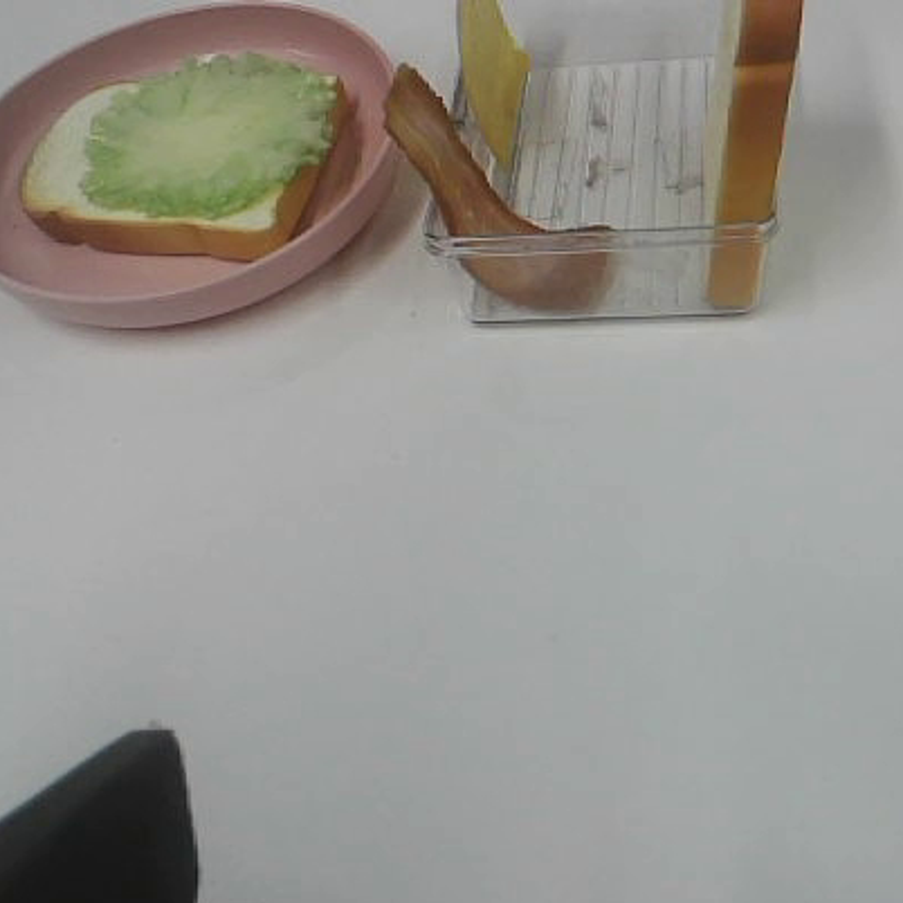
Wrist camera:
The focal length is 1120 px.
Relative to my fingers, the bread slice at pixel (755,68) is on my right.
Measured from the fingertips, the pink plate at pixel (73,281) is 44.8 cm away.
The bread slice at pixel (755,68) sits 35.9 cm from the camera.
The up/down offset of the bread slice at pixel (755,68) from the tool axis, in the gripper frame, is 7.2 cm up.
